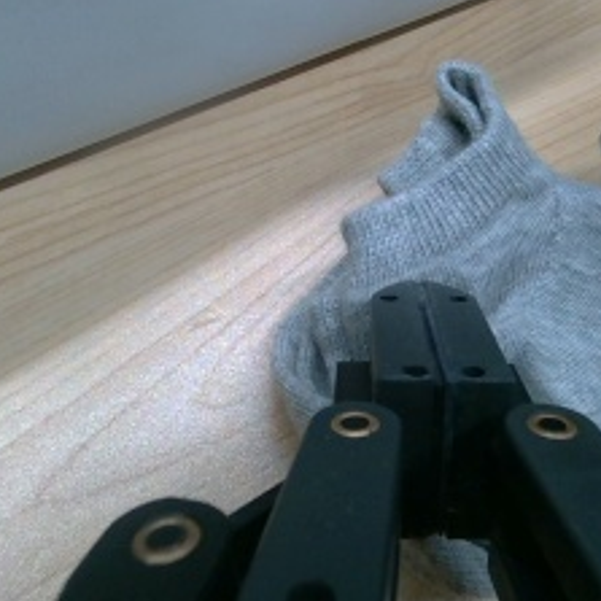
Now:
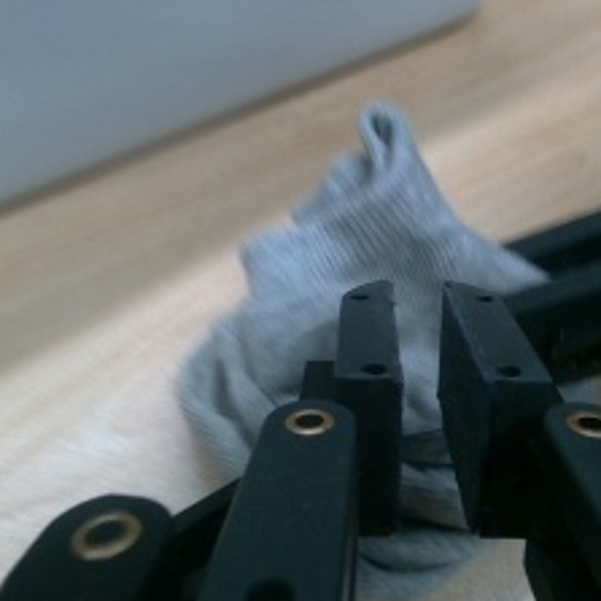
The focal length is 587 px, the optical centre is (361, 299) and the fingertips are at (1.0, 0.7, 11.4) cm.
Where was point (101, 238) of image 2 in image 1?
[166, 193]
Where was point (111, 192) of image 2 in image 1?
[173, 144]
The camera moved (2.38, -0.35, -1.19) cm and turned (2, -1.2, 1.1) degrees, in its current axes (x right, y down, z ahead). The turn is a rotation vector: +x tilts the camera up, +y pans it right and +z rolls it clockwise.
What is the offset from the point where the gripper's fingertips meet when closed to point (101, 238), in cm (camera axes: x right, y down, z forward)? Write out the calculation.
In image 1: (166, 193)
Lens distortion: small
Without the rotation = (166, 193) rotated by (-2, 1.2, -1.1) degrees = (179, 218)
Disparity in x = 179 − 101 = 78 px
Pixels from centre = 179 − 361 = -182 px
Depth = (focal length × move right − pixels from centre × move ahead) ÷ disparity = (587 × 2.38 − (-182) × (-1.19)) ÷ 78 = (1397.06 − 216.58) ÷ 78 = 1180.48 ÷ 78 = 15.1 cm
Right of the camera = (x − centre x) × depth ÷ focal length = (101 − 361) × 15.1 ÷ 587 = -6.7 cm
Down from the camera = (y − centre y) × depth ÷ focal length = (238 − 299) × 15.1 ÷ 587 = -1.6 cm
Offset = (right, down, depth) − fingertips = (-6.7, -1.6, 15.1) − (1.0, 0.7, 11.4) = (-7.7, -2.3, 3.7) cm
Would closing now pinch that exact spot? no
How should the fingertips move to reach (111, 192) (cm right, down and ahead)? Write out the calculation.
In image 1: (173, 144)
Lens distortion: small
Without the rotation = (173, 144) rotated by (-2, 1.2, -1.1) degrees = (185, 170)
Disparity in x = 185 − 111 = 74 px
Pixels from centre = 185 − 361 = -176 px
Depth = (focal length × move right − pixels from centre × move ahead) ÷ disparity = (587 × 2.38 − (-176) × (-1.19)) ÷ 74 = (1397.06 − 209.44) ÷ 74 = 1187.62 ÷ 74 = 16.0 cm
Right of the camera = (x − centre x) × depth ÷ focal length = (111 − 361) × 16.0 ÷ 587 = -6.8 cm
Down from the camera = (y − centre y) × depth ÷ focal length = (192 − 299) × 16.0 ÷ 587 = -2.9 cm
Offset = (right, down, depth) − fingertips = (-6.8, -2.9, 16.0) − (1.0, 0.7, 11.4) = (-7.8, -3.6, 4.6) cm
Would closing now pinch that exact spot? no
